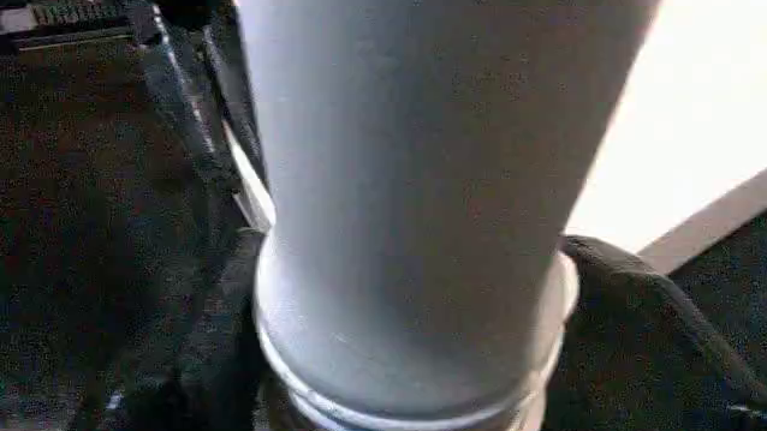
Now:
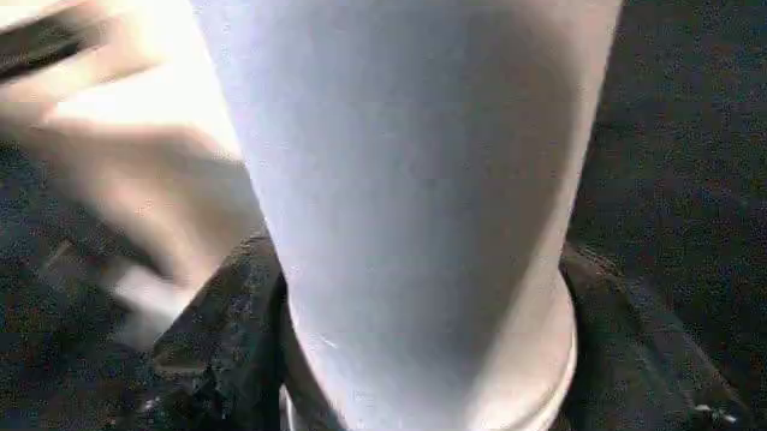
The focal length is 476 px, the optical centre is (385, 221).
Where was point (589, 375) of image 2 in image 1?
on the gripper
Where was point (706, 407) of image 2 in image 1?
on the gripper
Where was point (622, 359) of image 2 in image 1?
on the gripper
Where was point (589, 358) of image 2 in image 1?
on the gripper
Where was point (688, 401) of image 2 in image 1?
on the gripper
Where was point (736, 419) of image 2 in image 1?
on the gripper
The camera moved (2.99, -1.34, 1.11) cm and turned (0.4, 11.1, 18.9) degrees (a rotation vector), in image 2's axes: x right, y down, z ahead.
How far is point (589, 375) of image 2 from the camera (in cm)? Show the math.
Match in image 1: it moves with the camera, so can't triangulate
Depth by eye ≈ 8.3 cm
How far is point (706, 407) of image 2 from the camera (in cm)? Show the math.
Match in image 1: it moves with the camera, so can't triangulate
Depth by eye ≈ 6.3 cm
